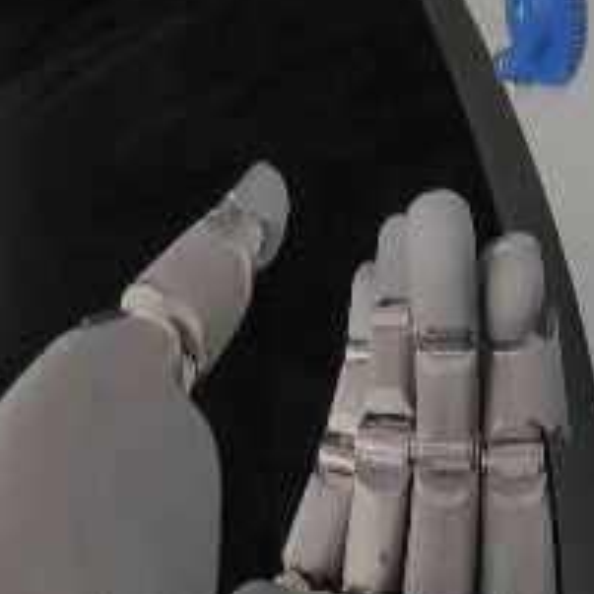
How far away from the viewer does the spot at pixel column 202, row 25 sit, in meters? Answer in a sentence.
Answer:
From the lens, the spot at pixel column 202, row 25 is about 1.096 meters away.
Please compare the spot at pixel column 226, row 66 and the point near column 539, row 1 and say which is nearer to the camera. Answer in a sentence.
Answer:
Between the spot at pixel column 226, row 66 and the point near column 539, row 1, the lens is nearest to the point near column 539, row 1.
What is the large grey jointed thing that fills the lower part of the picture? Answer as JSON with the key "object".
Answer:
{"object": "robotic hand"}
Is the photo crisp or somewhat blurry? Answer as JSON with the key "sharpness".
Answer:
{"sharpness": "somewhat blurry"}
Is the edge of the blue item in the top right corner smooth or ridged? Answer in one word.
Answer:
Ridged
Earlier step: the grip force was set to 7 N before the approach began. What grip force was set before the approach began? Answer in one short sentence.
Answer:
The grip force was set to 7 N.
